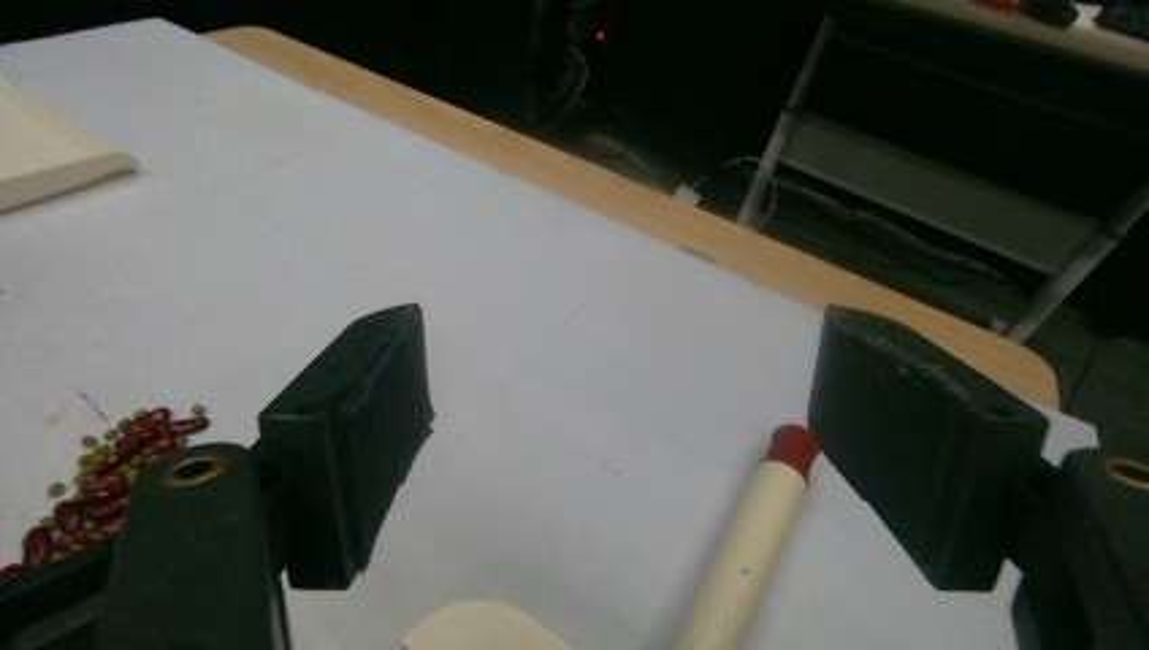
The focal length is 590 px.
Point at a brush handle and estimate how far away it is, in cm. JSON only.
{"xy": [724, 608], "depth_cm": 22.0}
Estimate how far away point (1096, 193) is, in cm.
127.3
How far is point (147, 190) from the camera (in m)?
0.355
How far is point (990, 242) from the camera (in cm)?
143.3
